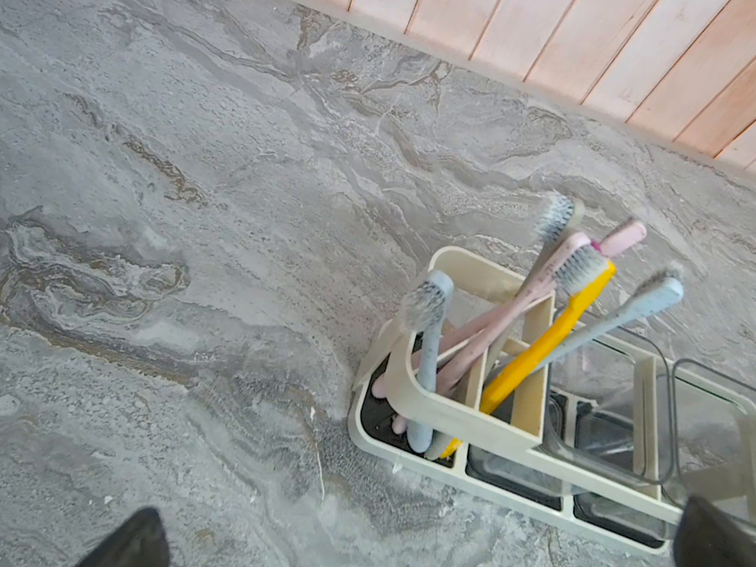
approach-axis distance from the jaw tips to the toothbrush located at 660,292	4.3 in
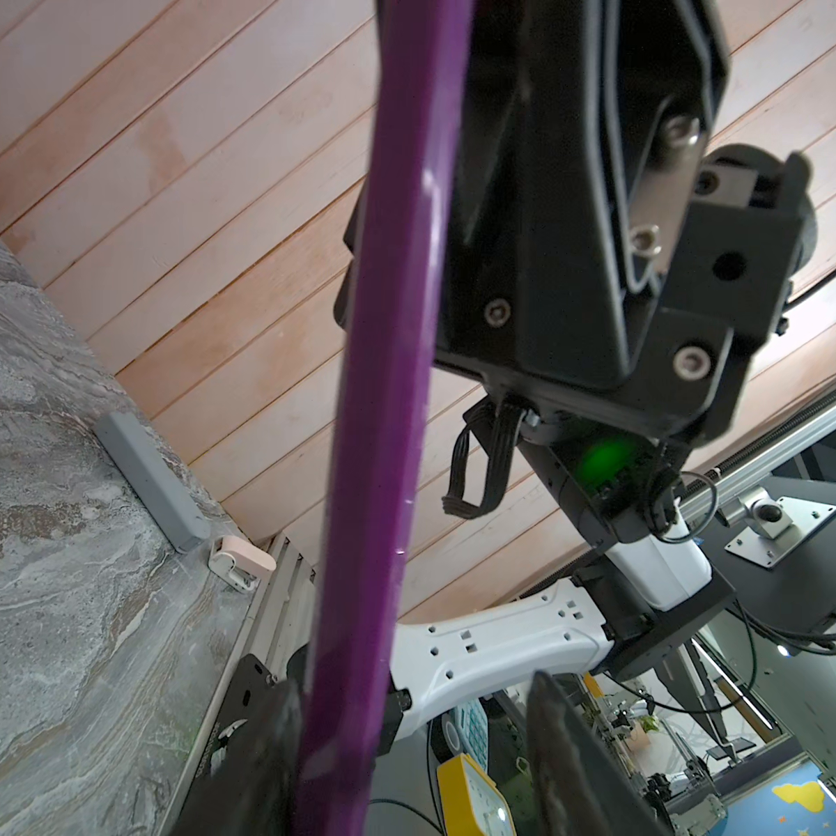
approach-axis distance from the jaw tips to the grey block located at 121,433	12.7 in
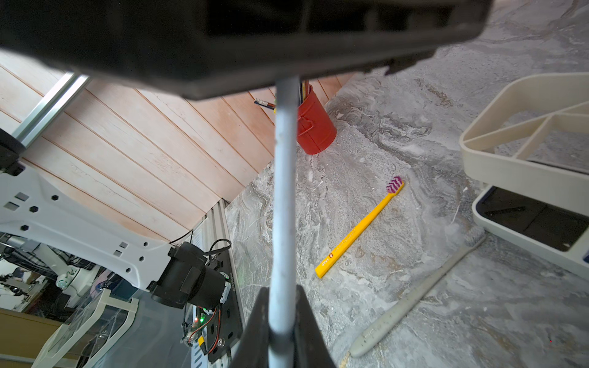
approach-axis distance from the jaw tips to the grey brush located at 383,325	2.9 in
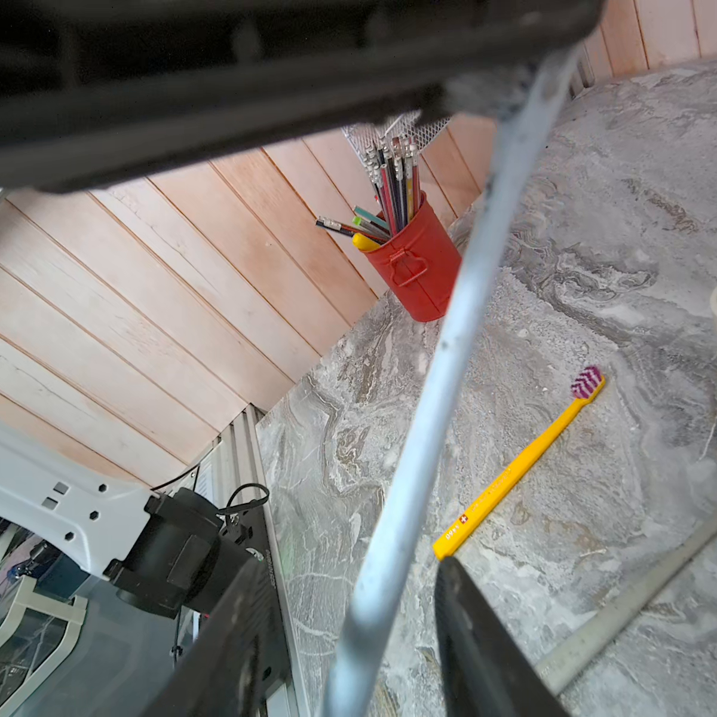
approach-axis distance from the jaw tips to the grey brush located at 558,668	2.6 in
